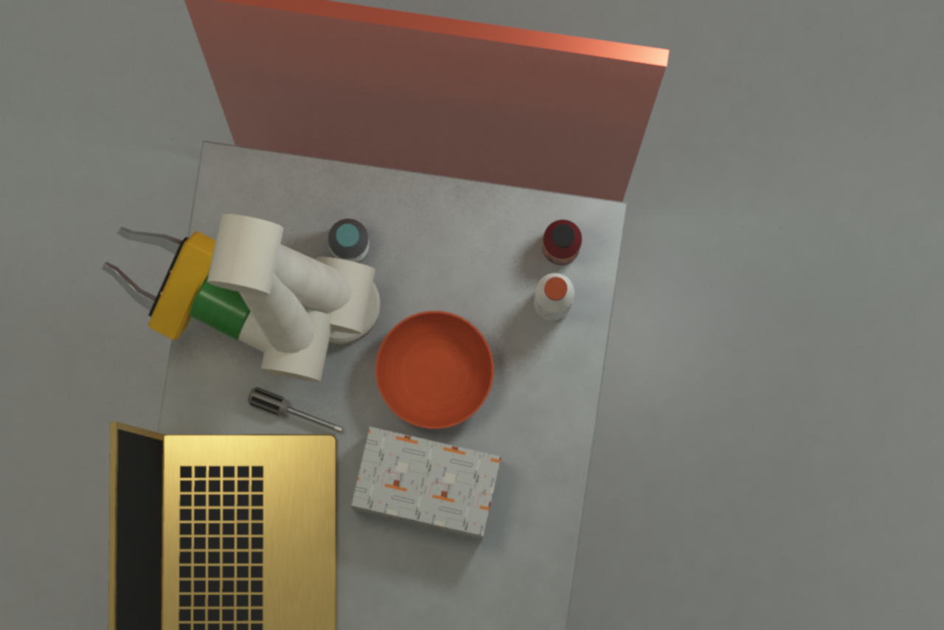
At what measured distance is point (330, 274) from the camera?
4.963 metres

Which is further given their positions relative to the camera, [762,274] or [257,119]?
[762,274]

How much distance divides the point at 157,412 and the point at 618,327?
74.0cm

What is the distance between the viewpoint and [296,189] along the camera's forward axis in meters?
5.184

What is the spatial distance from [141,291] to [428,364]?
403 mm

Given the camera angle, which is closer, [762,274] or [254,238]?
[254,238]

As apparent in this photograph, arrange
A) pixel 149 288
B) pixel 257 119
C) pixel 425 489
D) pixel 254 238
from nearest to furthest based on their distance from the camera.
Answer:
1. pixel 254 238
2. pixel 425 489
3. pixel 257 119
4. pixel 149 288

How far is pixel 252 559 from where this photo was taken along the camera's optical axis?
5.115 m

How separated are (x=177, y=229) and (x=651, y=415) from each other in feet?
2.647

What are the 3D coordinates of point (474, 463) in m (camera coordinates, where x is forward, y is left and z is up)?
(5.078, -0.003, -0.196)

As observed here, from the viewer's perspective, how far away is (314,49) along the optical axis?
4958mm

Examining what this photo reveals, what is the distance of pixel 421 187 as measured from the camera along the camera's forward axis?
518.5 centimetres

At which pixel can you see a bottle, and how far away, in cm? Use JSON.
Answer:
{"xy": [561, 242], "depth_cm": 506.5}

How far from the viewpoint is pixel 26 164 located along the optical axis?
6116mm

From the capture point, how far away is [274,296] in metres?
4.851

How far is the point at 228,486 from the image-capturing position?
16.817 ft

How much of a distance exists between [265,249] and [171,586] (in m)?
0.573

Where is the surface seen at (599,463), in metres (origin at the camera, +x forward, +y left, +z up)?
(6.069, -0.202, -0.234)
